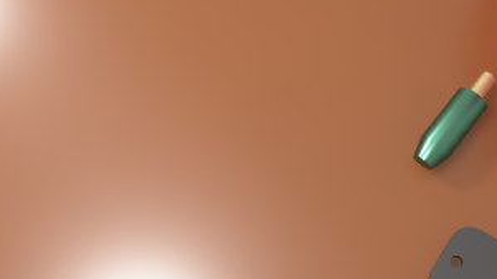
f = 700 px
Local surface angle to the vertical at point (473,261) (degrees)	90
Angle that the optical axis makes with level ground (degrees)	71
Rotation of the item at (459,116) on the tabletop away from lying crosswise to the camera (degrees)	50
